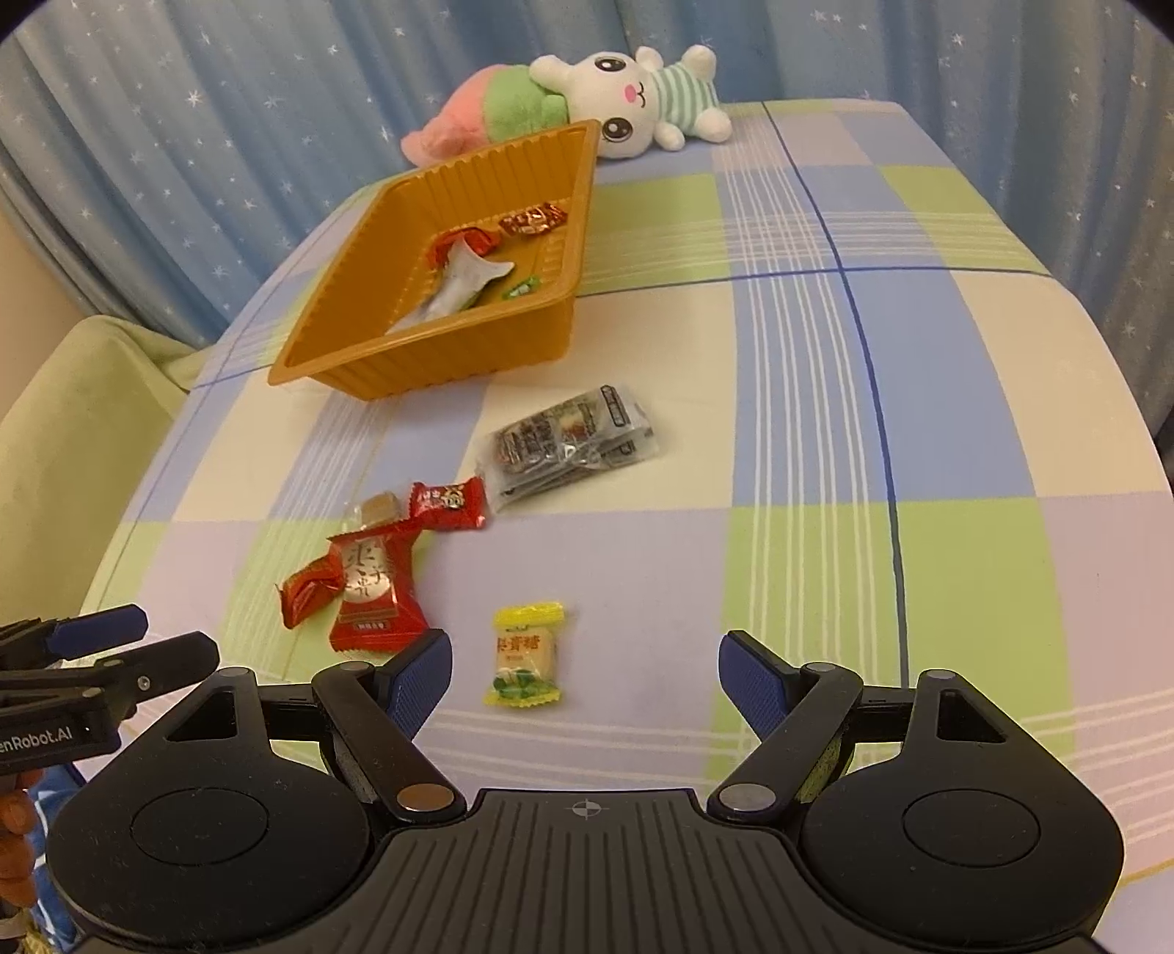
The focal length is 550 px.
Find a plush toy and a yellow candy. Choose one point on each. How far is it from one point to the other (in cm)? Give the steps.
Plush toy: at (588, 96), depth ≈ 41.9 cm
Yellow candy: at (525, 654), depth ≈ 21.3 cm
Offset in the image plane ≈ 45.3 cm
Depth offset = 41.9 - 21.3 = 20.6 cm
Distance = sqrt(offset in the image plane^2 + depth offset^2) = sqrt(45.3^2 + 20.6^2) = 49.8 cm
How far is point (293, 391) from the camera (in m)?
0.409
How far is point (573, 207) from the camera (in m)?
0.297
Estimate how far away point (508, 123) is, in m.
0.437
